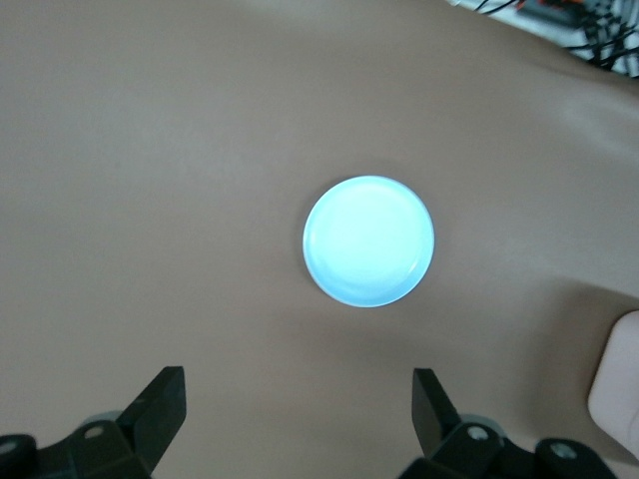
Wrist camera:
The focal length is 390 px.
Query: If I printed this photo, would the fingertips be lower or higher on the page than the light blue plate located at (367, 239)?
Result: Lower.
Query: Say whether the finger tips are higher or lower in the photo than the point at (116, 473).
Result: Higher.
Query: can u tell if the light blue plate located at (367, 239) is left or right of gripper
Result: Right.
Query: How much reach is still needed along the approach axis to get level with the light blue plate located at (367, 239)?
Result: 40.1 centimeters.
